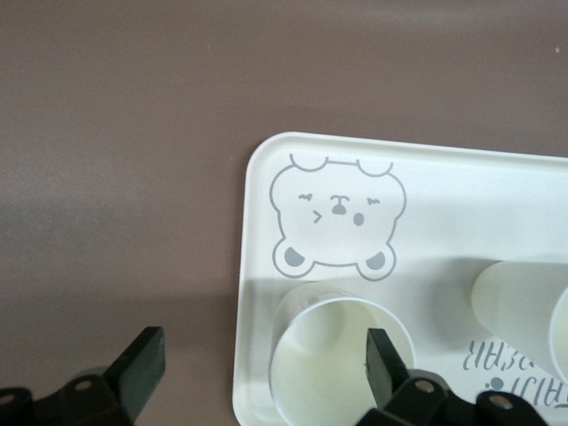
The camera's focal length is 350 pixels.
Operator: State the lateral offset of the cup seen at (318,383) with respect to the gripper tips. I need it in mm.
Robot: right: 31
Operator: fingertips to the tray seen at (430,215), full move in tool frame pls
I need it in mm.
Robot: right: 121 / up: 55 / forward: 104
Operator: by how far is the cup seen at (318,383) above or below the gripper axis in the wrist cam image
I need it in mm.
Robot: down: 51
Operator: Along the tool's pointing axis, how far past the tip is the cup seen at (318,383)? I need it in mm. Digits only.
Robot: 54
